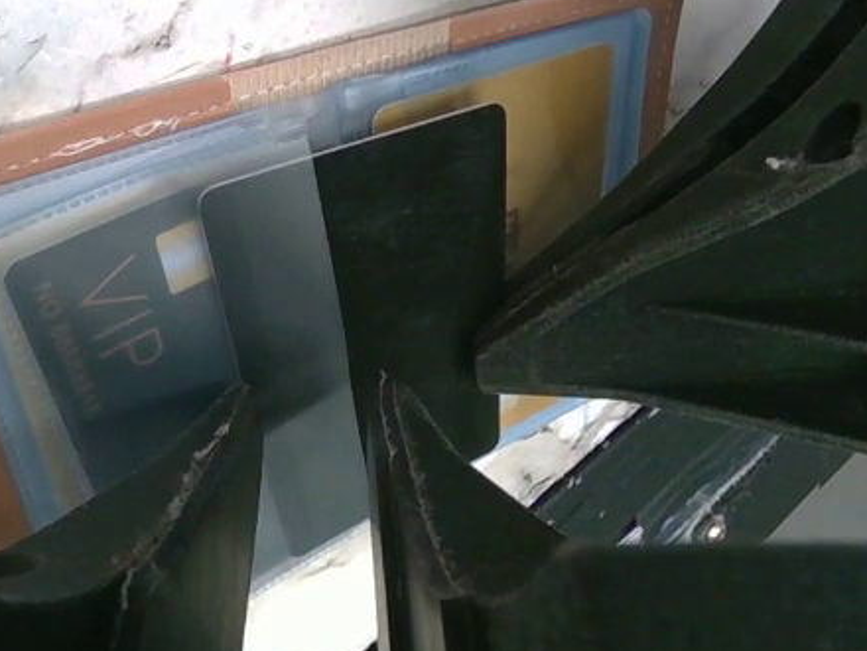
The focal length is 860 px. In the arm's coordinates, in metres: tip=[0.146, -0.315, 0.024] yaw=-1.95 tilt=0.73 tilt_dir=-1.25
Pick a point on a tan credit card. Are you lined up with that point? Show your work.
Tan credit card: at (550, 95)
Going straight down, the gripper lands at: (293, 382)
Offset right in the picture: about 0.056 m
Offset up in the picture: about 0.045 m
Picture right, in the arm's axes = (cos(yaw), sin(yaw)) = (cos(-1.95), sin(-1.95)) = (-0.370, -0.929)
Picture up, in the arm's axes = (-sin(yaw), cos(yaw)) = (0.929, -0.370)
Move = offset right * picture right + offset up * picture up = 0.056 * (-0.370, -0.929) + 0.045 * (0.929, -0.370) = (0.021, -0.069) m
New position = tip + move = (0.146, -0.315) + (0.021, -0.069) = (0.167, -0.384) m
Distance to move = sqrt(0.021^2 + (-0.069)^2) = 0.072 m
Lined up (within 0.02 m)? 0.072 >= 0.02, so no
